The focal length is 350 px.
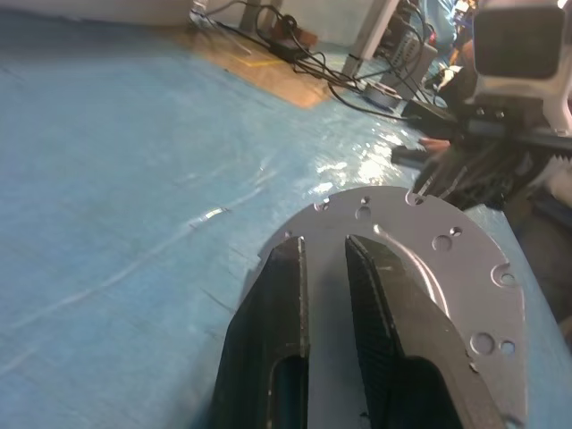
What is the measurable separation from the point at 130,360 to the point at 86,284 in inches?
1.76

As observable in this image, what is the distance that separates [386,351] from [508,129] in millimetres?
171

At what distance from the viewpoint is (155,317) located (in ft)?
0.53

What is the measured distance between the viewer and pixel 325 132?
0.48 m

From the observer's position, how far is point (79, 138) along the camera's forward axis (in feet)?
0.84

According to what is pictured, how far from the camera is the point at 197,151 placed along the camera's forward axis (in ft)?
1.00

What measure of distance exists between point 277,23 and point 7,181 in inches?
31.51

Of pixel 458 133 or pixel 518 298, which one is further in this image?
pixel 458 133

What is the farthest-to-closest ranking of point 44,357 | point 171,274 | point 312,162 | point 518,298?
point 312,162, point 171,274, point 44,357, point 518,298

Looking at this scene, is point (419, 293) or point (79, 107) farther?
point (79, 107)

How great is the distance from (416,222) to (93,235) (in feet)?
0.54

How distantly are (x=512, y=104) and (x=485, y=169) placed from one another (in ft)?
0.13

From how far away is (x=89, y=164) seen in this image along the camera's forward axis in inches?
9.28

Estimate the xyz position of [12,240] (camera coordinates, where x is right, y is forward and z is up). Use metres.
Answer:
(-0.133, 0.166, -0.012)

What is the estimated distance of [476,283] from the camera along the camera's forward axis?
96 mm

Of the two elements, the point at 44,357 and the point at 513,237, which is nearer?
the point at 44,357

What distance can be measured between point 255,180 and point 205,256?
0.11 m

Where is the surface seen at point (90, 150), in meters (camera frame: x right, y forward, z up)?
(-0.142, 0.250, 0.047)

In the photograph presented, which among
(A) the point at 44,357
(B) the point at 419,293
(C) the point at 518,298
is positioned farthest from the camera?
(A) the point at 44,357

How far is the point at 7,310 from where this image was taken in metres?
0.14

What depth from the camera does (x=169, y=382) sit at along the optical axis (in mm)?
141

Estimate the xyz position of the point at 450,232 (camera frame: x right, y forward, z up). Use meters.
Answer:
(0.051, 0.111, -0.006)

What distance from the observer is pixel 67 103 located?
11.54 inches
